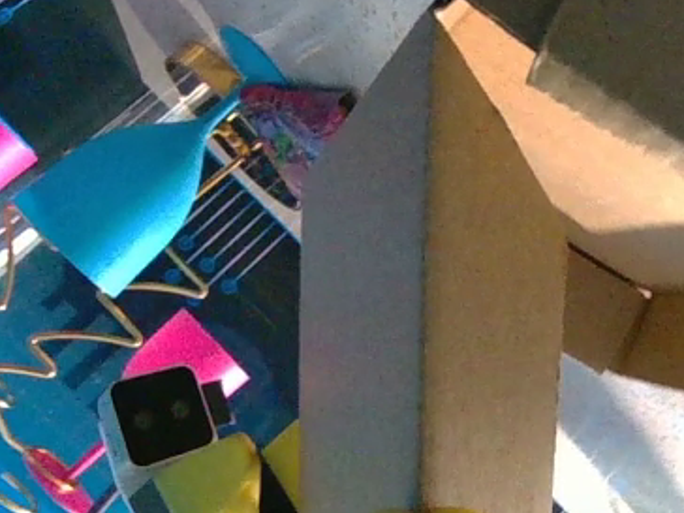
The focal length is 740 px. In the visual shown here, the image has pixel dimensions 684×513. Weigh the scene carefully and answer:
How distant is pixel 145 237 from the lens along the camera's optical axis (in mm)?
453

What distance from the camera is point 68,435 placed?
0.863 meters

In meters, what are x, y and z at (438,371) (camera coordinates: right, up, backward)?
(0.013, -0.016, -0.099)

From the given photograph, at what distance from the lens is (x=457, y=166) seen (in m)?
0.108

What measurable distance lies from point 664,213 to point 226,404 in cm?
22.8

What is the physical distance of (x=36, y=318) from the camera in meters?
0.879

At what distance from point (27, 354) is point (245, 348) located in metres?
0.243

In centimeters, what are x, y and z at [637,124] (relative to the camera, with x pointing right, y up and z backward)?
(4.0, 1.8, -9.6)

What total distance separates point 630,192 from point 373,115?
14.2 centimetres

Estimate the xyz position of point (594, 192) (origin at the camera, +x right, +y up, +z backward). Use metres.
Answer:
(0.087, 0.022, -0.247)

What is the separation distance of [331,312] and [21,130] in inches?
27.36

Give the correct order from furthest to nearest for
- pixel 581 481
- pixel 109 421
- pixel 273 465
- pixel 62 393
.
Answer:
pixel 62 393
pixel 581 481
pixel 109 421
pixel 273 465

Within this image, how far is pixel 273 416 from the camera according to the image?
35.07 inches

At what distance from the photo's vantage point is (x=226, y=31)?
481 mm

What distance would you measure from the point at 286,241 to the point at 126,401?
1.944ft

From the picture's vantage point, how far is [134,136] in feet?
1.510

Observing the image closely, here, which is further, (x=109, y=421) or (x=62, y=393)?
(x=62, y=393)

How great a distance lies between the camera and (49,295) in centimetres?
88.3

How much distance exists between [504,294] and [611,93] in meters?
0.044

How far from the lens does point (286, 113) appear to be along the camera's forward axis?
1.429 ft

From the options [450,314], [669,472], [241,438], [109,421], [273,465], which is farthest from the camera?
[669,472]

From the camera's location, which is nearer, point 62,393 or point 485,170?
point 485,170

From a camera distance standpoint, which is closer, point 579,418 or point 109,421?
point 109,421
